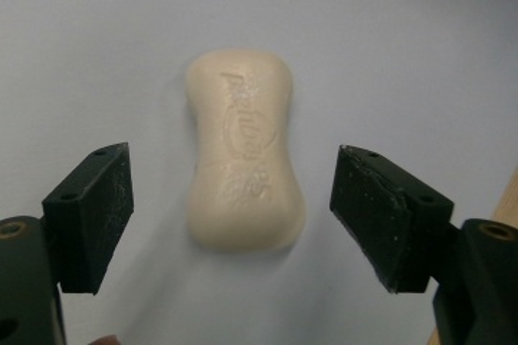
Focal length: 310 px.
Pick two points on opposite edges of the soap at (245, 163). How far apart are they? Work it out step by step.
True span ≈ 9.1 cm
Edges: (244, 49), (246, 250)
Span in the image = √((246 - 244)² + (250 - 49)²) = 201 px
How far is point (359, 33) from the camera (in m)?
0.18
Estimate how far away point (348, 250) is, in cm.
15.1
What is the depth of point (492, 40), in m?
0.18
